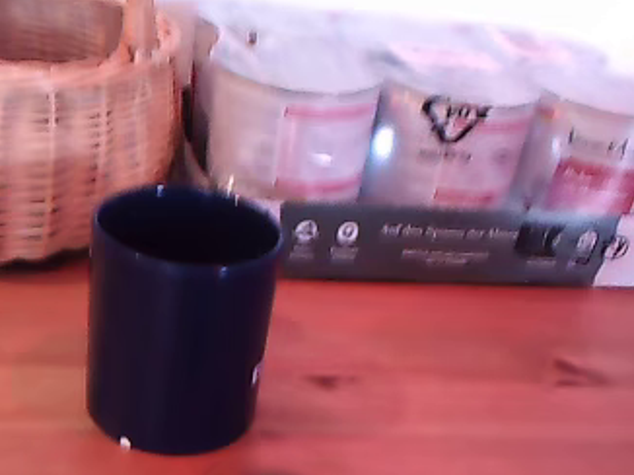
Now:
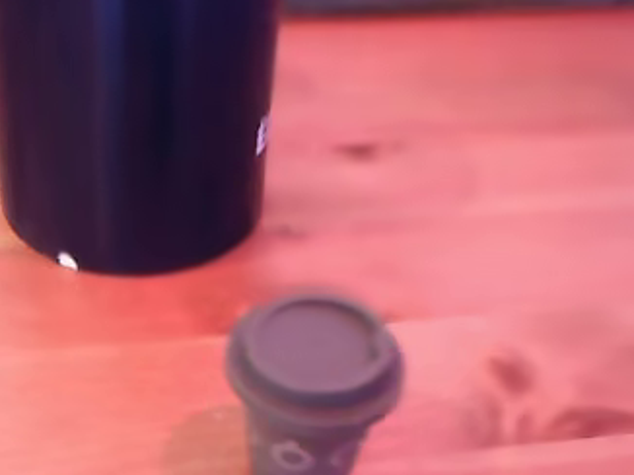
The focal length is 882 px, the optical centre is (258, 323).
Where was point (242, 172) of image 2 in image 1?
[240, 398]
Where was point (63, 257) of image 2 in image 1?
[122, 440]
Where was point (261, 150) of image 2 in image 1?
[255, 383]
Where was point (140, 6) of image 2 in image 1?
[188, 305]
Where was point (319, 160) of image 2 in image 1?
[297, 386]
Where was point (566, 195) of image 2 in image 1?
[462, 425]
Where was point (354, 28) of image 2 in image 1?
[336, 289]
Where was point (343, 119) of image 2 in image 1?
[318, 358]
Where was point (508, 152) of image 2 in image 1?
[428, 391]
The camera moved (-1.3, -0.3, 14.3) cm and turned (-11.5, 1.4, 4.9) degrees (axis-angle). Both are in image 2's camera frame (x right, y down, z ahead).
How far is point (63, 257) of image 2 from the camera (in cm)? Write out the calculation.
Match in image 1: (122, 440)
Lens distortion: small
Corrected for the turn = (122, 440) rotated by (11.5, -1.4, -4.9) degrees = (104, 275)
Shift in x = 104 - 63 = 41 px
Pixels from centre = 104 - 258 = -154 px
Depth = (focal length * move right - pixels from centre * move ahead) / shift = (882 * (-1.3) - (-154) * 14.3) / 41 = (-1146.6 - (-2202.2)) / 41 = 1055.6 / 41 = 25.7 cm
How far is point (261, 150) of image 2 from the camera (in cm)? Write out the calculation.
Match in image 1: (255, 383)
Lens distortion: small
Corrected for the turn = (255, 383) rotated by (11.5, -1.4, -4.9) degrees = (231, 206)
Shift in y = 206 - 150 = 56 px
Pixels from centre = 206 - 323 = -117 px
Depth = (focal length * move down - pixels from centre * move ahead) / shift = (882 * (-0.3) - (-117) * 14.3) / 56 = (-264.6 - (-1673.1)) / 56 = 1408.5 / 56 = 25.2 cm
